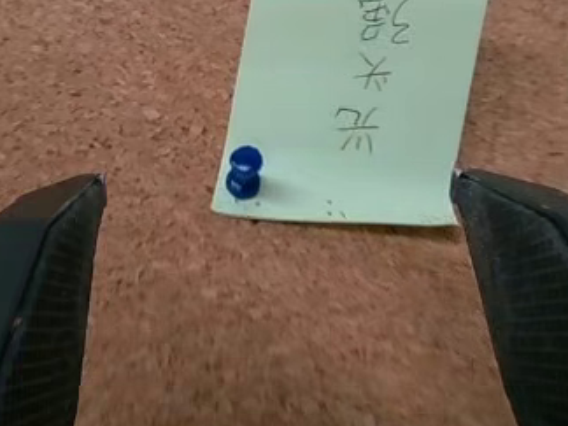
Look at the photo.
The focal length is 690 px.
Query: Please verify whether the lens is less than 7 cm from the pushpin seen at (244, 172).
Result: No
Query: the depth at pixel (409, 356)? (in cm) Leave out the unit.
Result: 13.3
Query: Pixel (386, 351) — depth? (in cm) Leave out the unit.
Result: 13.3
